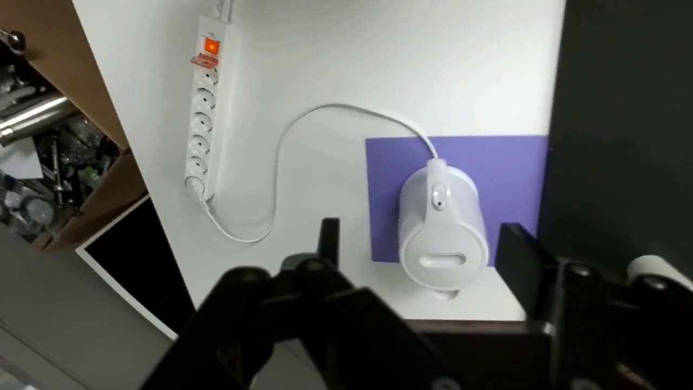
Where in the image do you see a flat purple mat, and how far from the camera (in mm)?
(503, 181), 667 mm

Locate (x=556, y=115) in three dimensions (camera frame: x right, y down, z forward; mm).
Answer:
(316, -125, 606)

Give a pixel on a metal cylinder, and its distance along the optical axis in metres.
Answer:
(40,115), 1.043 metres

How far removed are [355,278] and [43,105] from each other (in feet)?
3.087

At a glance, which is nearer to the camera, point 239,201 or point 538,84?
point 538,84

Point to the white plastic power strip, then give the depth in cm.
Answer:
(220, 114), 68.2 cm

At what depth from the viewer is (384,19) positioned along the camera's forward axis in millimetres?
592

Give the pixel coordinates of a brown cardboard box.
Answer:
(89,80)

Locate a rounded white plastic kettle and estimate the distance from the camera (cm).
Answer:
(443, 248), 57.0 cm

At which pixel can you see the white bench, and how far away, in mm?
[324, 54], 630 mm

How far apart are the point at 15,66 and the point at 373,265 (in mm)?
1065

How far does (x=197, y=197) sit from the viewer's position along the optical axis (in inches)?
29.10

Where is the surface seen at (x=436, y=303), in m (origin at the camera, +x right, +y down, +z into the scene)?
(0.181, 0.218, 0.816)

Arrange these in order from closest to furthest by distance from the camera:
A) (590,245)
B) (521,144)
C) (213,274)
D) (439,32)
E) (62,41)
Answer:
(439,32) < (521,144) < (590,245) < (213,274) < (62,41)

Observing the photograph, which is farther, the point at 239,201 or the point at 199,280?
the point at 199,280

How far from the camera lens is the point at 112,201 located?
1.298 m

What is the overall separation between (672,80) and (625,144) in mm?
102

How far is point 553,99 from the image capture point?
59.9 cm

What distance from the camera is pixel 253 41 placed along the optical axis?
0.639 metres

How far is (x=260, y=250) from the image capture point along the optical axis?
0.831 m

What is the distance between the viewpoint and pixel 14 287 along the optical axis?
1.409 meters

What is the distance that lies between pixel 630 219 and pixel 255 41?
2.223 feet

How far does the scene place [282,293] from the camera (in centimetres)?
11.6
